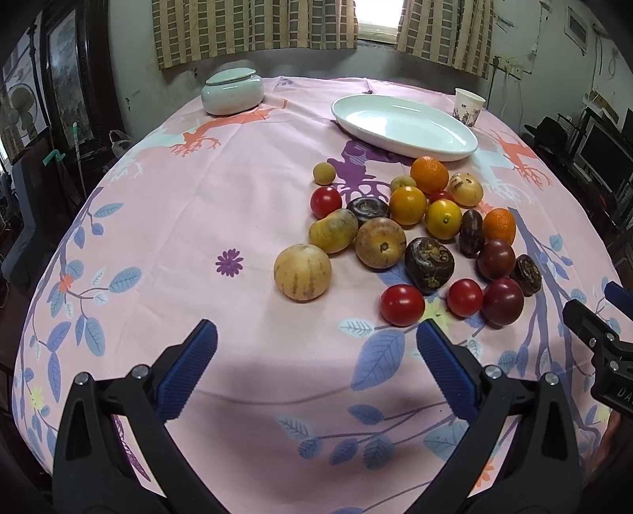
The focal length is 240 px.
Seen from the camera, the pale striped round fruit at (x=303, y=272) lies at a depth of 16.1 cm.
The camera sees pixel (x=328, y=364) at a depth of 14.7 cm.
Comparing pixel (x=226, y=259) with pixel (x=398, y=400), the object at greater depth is pixel (x=226, y=259).
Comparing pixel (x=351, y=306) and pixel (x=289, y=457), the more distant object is pixel (x=351, y=306).
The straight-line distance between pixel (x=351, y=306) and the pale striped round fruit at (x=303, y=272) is 4.7 cm.
